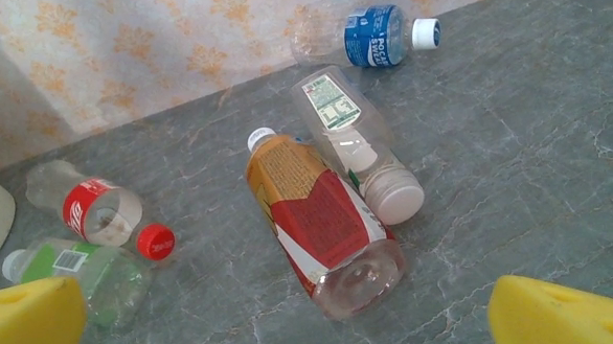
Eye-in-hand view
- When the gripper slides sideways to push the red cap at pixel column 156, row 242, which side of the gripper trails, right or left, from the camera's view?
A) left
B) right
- B
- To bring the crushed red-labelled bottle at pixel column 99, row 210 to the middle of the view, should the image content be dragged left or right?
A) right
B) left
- A
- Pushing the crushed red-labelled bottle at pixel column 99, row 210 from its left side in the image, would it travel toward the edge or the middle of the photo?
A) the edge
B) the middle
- B
